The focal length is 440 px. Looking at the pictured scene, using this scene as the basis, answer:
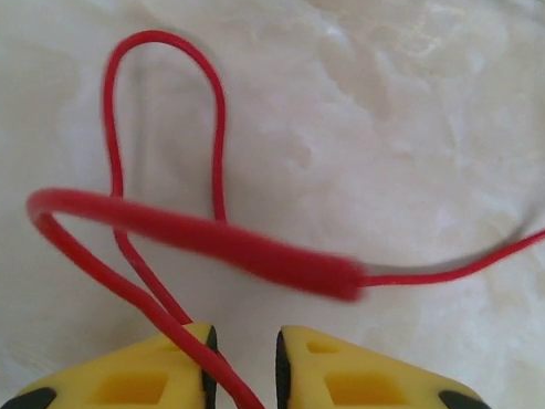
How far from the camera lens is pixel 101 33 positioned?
0.111 m

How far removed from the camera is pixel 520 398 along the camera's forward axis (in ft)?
0.442

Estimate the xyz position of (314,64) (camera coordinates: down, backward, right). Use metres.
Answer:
(-0.041, -0.126, 0.012)

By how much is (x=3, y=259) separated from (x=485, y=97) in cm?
14.6

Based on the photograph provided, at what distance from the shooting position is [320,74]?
12.6 cm

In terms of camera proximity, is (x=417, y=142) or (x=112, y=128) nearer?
(x=112, y=128)

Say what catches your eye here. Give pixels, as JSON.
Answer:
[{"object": "separate red cable", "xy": [219, 139]}]

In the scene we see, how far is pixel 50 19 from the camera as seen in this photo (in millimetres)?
108

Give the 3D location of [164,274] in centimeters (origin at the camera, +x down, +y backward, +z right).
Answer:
(1.8, -11.1, -2.8)

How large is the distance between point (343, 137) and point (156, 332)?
0.242ft

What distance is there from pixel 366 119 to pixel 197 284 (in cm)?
6.7

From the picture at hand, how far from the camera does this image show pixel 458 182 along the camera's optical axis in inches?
5.31

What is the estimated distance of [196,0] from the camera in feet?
0.388

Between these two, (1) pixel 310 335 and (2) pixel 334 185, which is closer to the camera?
(1) pixel 310 335

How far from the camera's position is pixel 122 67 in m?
0.112

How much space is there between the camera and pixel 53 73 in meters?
0.108

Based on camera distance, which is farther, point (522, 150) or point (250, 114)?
point (522, 150)

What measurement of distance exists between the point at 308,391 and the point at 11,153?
0.294 ft
